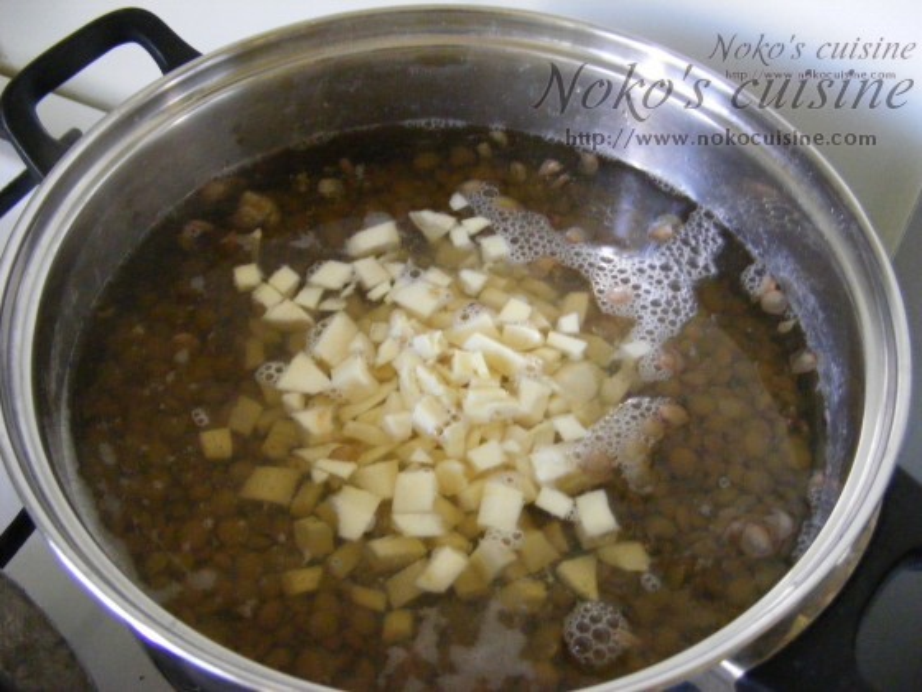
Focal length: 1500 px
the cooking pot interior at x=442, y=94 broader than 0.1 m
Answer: yes
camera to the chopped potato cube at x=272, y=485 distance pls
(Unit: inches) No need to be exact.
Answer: around 16 in
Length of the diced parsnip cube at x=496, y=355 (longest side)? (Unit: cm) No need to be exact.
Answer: around 2 cm
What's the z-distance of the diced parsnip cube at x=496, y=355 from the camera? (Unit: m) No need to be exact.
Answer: around 0.42 m
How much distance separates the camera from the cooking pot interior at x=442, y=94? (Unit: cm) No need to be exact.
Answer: around 45 cm
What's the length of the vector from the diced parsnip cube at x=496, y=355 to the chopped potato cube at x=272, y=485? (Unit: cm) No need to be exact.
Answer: around 7 cm
